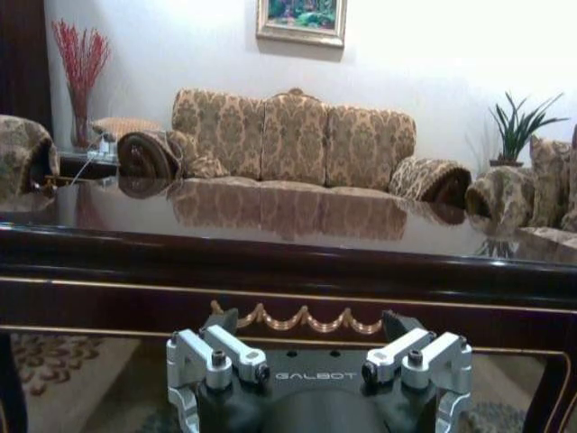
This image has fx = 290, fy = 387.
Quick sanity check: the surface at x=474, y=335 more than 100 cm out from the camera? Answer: No
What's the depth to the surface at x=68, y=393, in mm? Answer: Approximately 991 mm
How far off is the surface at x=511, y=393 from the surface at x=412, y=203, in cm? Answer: Approximately 72.2 cm
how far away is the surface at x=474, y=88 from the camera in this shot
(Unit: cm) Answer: Approximately 275.9 cm
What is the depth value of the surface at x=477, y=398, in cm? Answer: Approximately 113.4 cm
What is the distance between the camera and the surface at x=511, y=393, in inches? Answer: Approximately 45.9 in
